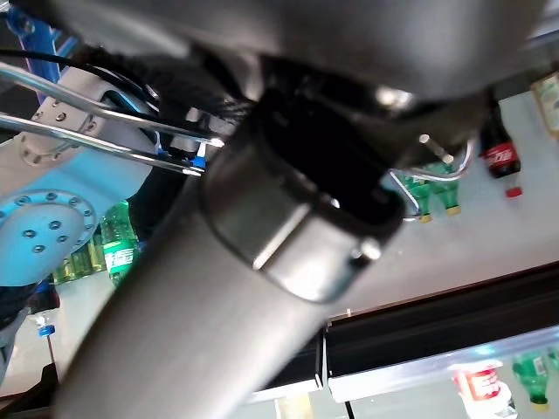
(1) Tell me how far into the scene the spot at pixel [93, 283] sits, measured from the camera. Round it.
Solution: Maybe 0.79 metres.
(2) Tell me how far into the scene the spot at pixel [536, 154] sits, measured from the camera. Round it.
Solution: Maybe 0.58 metres.
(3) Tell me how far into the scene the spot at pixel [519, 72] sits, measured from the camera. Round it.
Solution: Maybe 0.46 metres.
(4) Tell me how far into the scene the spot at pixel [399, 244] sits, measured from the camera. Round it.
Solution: Maybe 0.63 metres.
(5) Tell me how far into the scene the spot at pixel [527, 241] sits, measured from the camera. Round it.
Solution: Maybe 0.57 metres.
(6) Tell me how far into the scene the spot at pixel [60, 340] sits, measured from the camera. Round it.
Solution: Maybe 0.80 metres.
